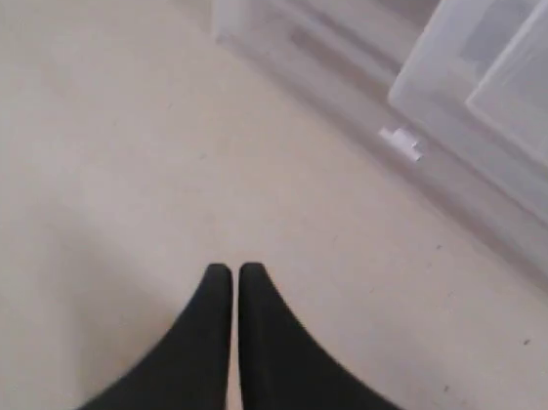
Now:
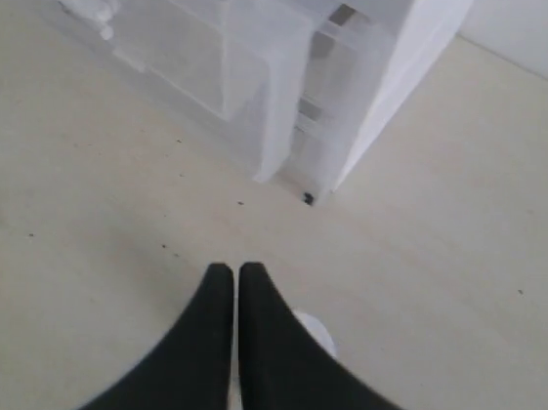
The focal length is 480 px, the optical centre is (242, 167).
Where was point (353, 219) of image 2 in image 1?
out of view
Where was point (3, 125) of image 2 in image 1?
[235, 198]
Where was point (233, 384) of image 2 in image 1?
on the gripper
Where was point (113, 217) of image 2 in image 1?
[378, 341]
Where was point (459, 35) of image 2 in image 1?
out of view
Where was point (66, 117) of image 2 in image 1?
[303, 196]
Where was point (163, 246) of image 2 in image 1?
[443, 391]
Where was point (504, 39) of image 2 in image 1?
out of view
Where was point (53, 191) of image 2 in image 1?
[303, 295]
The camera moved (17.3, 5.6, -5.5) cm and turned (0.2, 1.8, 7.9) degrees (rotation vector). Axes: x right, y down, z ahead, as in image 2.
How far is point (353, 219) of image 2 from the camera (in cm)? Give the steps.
Match in image 1: out of view, so can't triangulate
Estimated depth: about 35.2 cm
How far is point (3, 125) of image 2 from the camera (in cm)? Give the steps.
Match in image 1: (235, 198)
Lens distortion: small
Without the rotation = (235, 198) rotated by (-0.2, -1.8, -7.9) degrees = (224, 201)
Shift in x = 224 - 3 = 221 px
Pixels from centre = 224 - 242 = -18 px
Depth = (focal length * move right - pixels from centre * move ahead) / shift = (480 * 17.3 - (-18) * (-5.5)) / 221 = (8304 - 99) / 221 = 8205 / 221 = 37.1 cm
